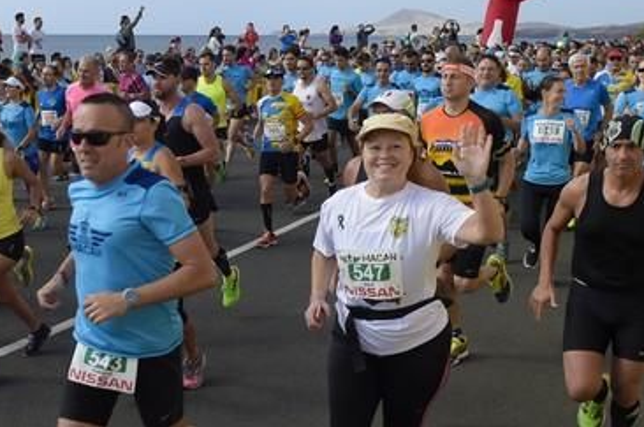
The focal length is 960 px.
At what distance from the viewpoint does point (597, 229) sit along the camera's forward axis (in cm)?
487

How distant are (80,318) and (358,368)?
114 cm

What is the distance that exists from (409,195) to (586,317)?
60.4 inches

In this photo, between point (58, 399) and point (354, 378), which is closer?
point (354, 378)

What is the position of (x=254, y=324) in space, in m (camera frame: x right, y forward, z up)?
(-0.56, 7.87, -0.91)

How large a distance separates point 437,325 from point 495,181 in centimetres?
731

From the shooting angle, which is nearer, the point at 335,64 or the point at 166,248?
the point at 166,248

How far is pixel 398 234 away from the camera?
3.88 metres

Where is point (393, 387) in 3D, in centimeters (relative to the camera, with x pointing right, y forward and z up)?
(29, 396, -72)

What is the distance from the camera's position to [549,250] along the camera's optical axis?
16.8 ft

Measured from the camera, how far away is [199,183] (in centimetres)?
764

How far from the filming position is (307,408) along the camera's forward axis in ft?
19.7

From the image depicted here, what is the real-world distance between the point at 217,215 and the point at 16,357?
20.6 feet

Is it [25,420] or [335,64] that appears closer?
[25,420]

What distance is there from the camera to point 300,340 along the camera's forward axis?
7.45 meters

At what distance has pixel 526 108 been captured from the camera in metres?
14.3

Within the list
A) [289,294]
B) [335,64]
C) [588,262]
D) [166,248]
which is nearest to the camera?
[166,248]

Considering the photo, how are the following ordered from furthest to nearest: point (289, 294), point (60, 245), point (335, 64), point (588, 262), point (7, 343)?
point (335, 64) > point (60, 245) > point (289, 294) > point (7, 343) > point (588, 262)

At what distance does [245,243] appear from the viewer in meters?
11.1

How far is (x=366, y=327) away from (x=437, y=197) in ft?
1.98

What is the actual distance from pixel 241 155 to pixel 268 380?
14.0 meters

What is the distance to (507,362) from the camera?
693 cm

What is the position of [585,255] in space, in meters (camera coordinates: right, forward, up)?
(1.35, 4.97, -0.22)
